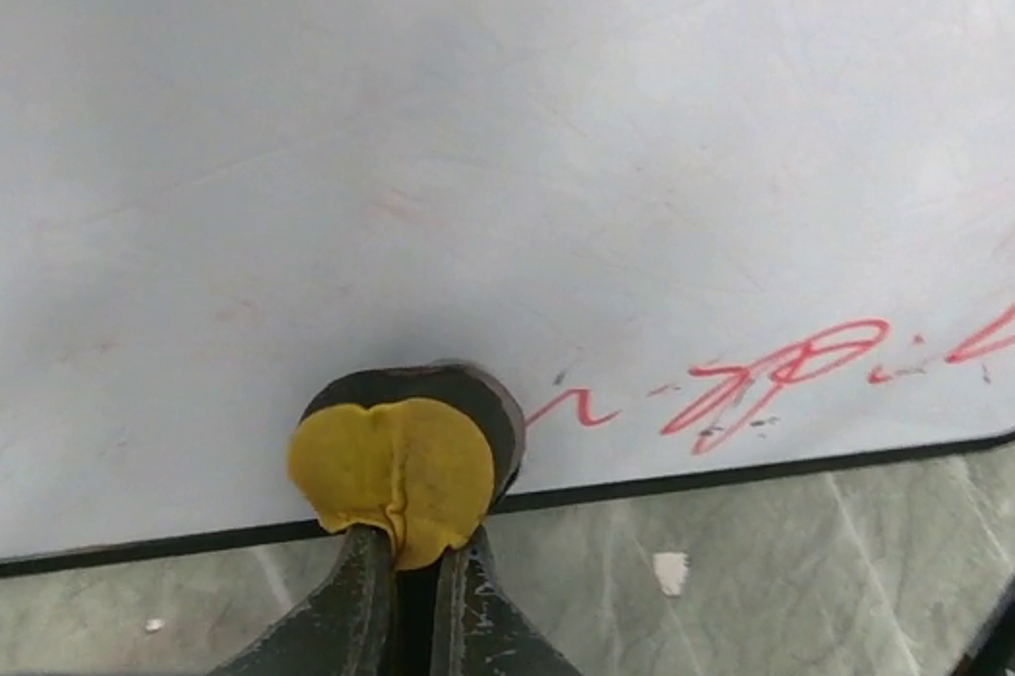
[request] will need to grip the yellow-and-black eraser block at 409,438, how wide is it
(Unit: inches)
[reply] The yellow-and-black eraser block at 409,438: about 1.3 inches.
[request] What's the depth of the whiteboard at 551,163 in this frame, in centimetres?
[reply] It's about 11.2 centimetres away.
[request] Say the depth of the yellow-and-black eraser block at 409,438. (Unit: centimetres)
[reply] Close to 12.4 centimetres.
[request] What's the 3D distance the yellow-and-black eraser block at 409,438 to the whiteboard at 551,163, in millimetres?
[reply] ~44 millimetres
